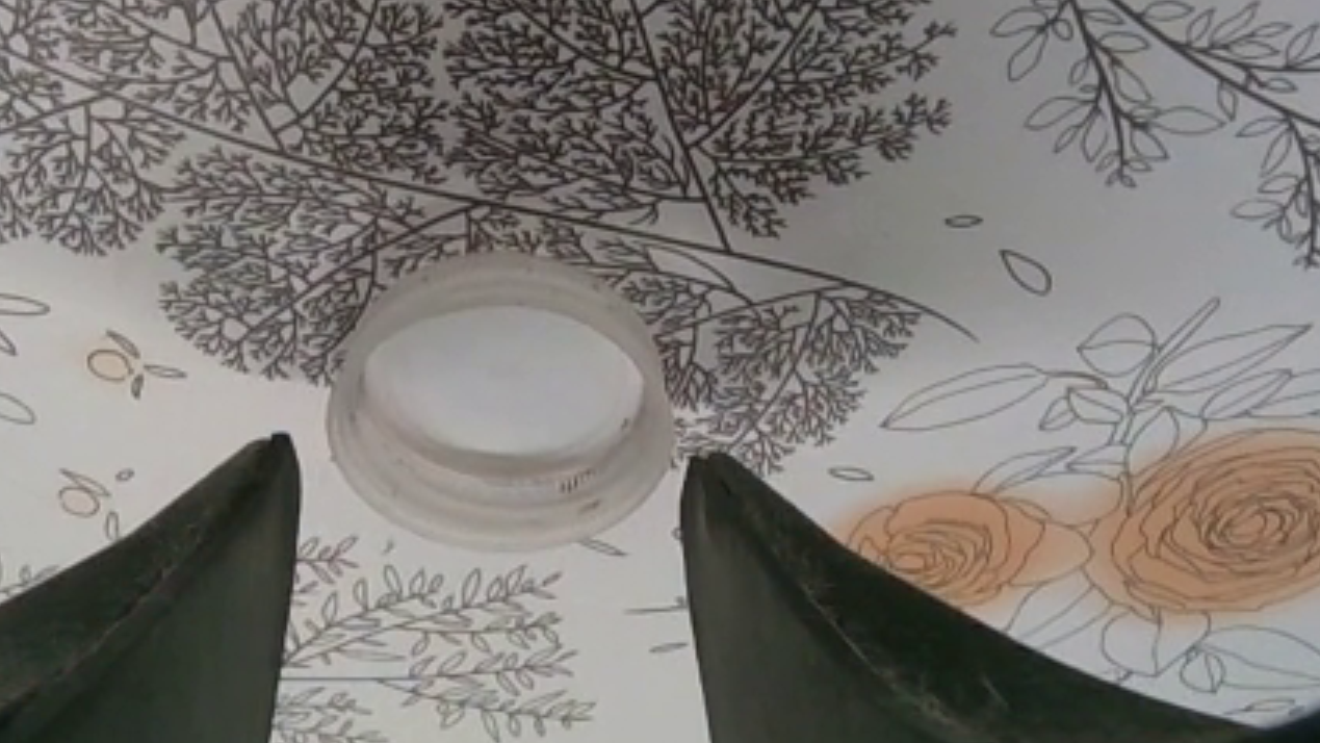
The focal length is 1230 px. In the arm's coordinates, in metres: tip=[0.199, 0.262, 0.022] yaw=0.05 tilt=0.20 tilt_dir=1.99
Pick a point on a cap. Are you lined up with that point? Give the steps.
Cap: at (497, 401)
Spot straight below the gripper: (496, 399)
Error right in the image ≈ 0.000 m
Error up in the image ≈ -0.001 m
Image right, in the arm's axes = (cos(yaw), sin(yaw)) = (cos(0.05), sin(0.05)) = (0.999, 0.050)
Image up, in the arm's axes = (-sin(yaw), cos(yaw)) = (-0.050, 0.999)
Move = error right × image right + error up × image up = 0.000 × (0.999, 0.050) + (-0.001) × (-0.050, 0.999) = (0.000, -0.001) m
New position = tip + move = (0.199, 0.262) + (0.000, -0.001) = (0.199, 0.261) m
Length of the move = √(0.000² + (-0.001)²) = 0.001 m
Lined up (within 0.02 m)? 0.001 < 0.02, so yes
